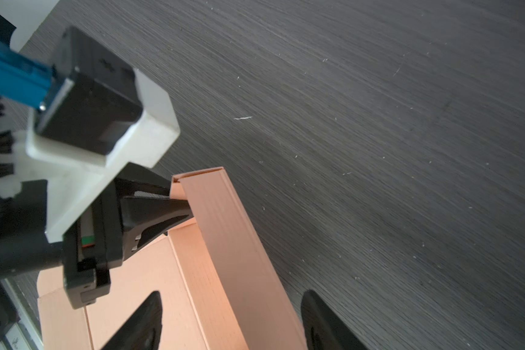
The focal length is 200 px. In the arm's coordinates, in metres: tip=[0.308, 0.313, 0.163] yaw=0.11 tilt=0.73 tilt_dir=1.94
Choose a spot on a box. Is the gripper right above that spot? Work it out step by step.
Box: at (249, 326)
Spot straight below the gripper: (244, 282)
Error right in the picture ≈ 0.003 m
Error up in the picture ≈ -0.022 m
Picture right, in the arm's axes = (cos(yaw), sin(yaw)) = (cos(0.11), sin(0.11)) = (0.994, 0.110)
Picture up, in the arm's axes = (-sin(yaw), cos(yaw)) = (-0.110, 0.994)
Move = error right · picture right + error up · picture up = 0.003 · (0.994, 0.110) + (-0.022) · (-0.110, 0.994) = (0.005, -0.022) m
Target = tip + move = (0.308, 0.313) + (0.005, -0.022) = (0.313, 0.291) m
Distance to move = √(0.005² + (-0.022)²) = 0.023 m
Lined up (within 0.02 m)? 0.023 ≥ 0.02, so no
